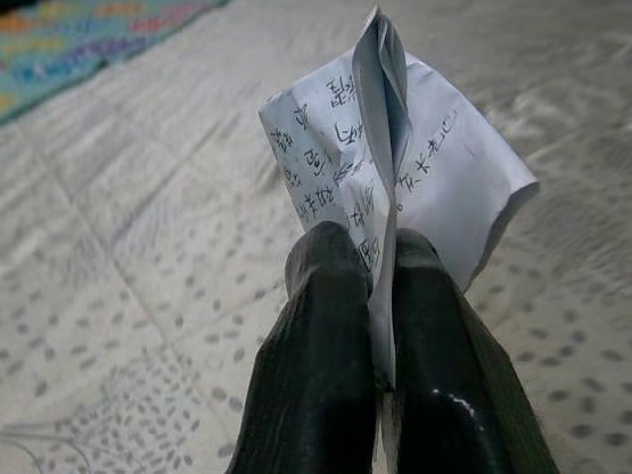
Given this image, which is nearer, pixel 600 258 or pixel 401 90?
pixel 401 90

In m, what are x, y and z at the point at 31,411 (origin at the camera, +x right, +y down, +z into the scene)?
(-0.137, 0.084, 0.226)

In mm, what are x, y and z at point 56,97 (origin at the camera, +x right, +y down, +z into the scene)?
(-355, -191, 631)

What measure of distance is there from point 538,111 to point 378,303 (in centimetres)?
47.1

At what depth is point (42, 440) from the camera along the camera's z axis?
0.700 feet

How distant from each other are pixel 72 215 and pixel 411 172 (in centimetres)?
34.4

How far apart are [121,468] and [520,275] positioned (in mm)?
229

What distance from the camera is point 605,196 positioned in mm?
331

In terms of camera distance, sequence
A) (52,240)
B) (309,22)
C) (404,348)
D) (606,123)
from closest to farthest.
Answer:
1. (404,348)
2. (52,240)
3. (606,123)
4. (309,22)

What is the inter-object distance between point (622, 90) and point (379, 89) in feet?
1.746

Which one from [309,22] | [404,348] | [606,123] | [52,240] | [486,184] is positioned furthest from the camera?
[309,22]

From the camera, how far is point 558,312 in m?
0.245

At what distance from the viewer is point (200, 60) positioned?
2.376 ft

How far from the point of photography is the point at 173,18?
1.016 metres

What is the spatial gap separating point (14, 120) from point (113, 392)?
49.0cm

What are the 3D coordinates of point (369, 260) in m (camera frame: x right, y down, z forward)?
(0.010, 0.004, 0.083)

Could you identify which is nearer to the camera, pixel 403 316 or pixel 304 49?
pixel 403 316

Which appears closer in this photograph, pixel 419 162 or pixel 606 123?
pixel 419 162

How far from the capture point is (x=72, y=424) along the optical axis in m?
0.218

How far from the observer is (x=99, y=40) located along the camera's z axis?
0.893 meters

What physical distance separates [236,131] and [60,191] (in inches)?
6.84

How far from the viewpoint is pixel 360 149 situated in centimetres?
10.2

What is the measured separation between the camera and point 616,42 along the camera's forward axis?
0.666 meters
